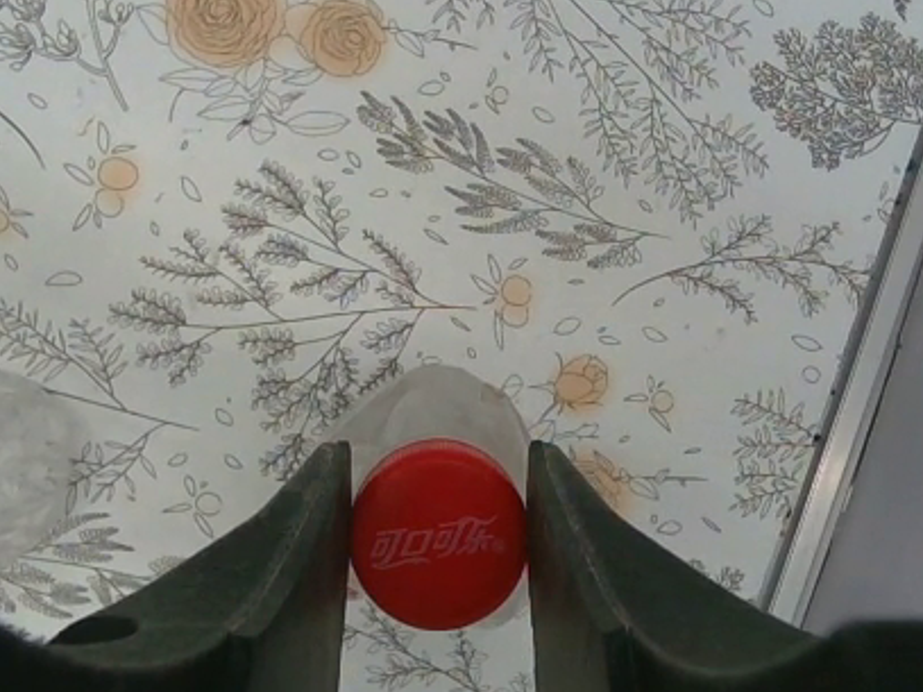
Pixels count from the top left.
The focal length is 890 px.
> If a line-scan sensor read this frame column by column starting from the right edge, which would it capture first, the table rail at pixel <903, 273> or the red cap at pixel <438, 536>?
The table rail.
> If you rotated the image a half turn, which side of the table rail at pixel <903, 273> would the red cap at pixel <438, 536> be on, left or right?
Right.
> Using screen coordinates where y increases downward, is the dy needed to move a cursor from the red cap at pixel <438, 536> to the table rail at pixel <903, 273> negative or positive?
Negative.
